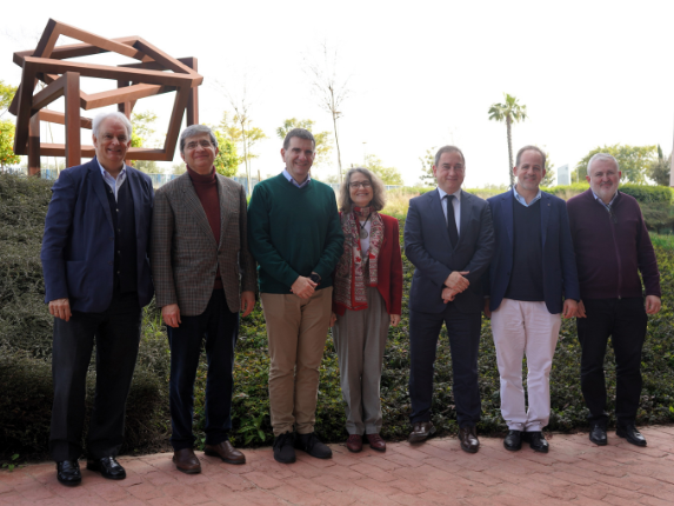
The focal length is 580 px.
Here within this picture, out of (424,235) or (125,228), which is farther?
(424,235)

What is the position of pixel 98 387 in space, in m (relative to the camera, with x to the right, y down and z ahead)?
(-1.51, 0.85, 3.69)

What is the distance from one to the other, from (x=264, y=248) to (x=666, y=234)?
15184 mm

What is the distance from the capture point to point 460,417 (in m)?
4.39

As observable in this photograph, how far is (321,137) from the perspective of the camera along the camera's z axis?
40.9 m

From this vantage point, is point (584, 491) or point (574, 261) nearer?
point (584, 491)

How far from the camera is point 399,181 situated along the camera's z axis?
209ft

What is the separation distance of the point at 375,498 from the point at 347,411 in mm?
994

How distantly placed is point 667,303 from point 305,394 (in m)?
7.06

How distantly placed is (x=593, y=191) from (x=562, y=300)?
94 centimetres

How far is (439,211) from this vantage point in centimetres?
440

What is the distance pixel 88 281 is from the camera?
346cm

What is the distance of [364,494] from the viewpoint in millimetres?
3408

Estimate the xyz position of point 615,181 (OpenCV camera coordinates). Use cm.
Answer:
(219, -56, 446)

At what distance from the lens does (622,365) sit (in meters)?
4.49

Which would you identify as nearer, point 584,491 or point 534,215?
point 584,491

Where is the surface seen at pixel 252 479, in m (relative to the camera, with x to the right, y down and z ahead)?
(-0.53, 1.42, 3.63)

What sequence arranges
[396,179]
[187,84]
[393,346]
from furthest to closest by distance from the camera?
[396,179] > [187,84] > [393,346]

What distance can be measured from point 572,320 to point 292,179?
5.49 meters

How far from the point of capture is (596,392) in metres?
4.49

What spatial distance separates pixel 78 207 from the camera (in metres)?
3.54

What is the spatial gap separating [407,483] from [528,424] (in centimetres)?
125

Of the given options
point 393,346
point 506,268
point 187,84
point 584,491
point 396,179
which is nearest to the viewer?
point 584,491
